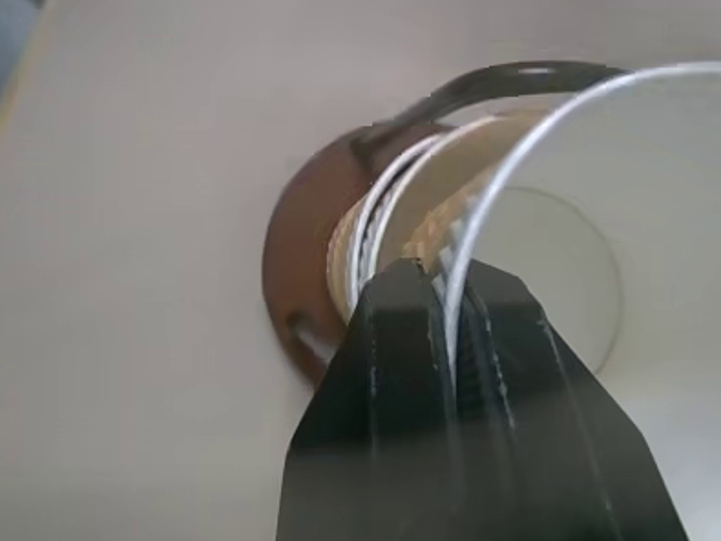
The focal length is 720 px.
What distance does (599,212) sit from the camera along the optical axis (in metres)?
0.150

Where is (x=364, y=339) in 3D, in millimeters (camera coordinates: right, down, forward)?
(0, 7, 72)

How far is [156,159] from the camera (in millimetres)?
239

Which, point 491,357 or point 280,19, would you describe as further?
point 280,19

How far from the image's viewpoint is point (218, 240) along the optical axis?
0.242 meters

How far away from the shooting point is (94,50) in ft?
0.774

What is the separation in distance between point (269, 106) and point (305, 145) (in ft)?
0.060

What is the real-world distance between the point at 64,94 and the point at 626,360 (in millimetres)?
190

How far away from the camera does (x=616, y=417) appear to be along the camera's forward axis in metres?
0.066

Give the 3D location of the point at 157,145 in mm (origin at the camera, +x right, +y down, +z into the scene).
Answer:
(-68, -42, 239)

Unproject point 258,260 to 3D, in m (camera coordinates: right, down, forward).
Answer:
(-0.034, -0.004, 0.245)

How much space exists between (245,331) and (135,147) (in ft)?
0.235

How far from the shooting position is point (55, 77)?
23.3cm

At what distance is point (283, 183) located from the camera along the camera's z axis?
0.810ft

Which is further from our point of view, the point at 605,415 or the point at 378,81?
the point at 378,81

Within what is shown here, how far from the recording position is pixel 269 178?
9.68 inches

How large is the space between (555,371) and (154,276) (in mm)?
191

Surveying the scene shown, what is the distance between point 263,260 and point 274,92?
58 millimetres

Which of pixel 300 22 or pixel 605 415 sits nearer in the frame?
pixel 605 415

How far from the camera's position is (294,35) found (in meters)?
0.248

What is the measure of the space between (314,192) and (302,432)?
7.14 inches
